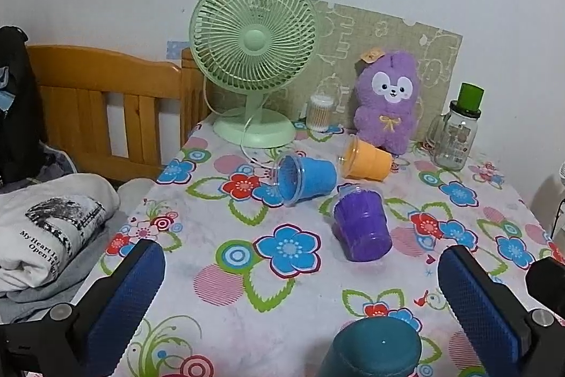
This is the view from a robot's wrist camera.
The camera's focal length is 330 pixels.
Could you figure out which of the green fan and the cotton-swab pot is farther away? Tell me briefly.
It's the cotton-swab pot.
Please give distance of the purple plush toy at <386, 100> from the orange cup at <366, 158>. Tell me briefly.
~17.7 cm
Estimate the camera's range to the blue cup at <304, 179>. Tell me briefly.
Maybe 47.0 cm.
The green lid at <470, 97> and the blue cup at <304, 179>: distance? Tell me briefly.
40.8 cm or so.
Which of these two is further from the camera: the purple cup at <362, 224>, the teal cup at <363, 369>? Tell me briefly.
The purple cup sits farther back.
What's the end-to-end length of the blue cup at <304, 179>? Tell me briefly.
About 9.7 cm, I think.
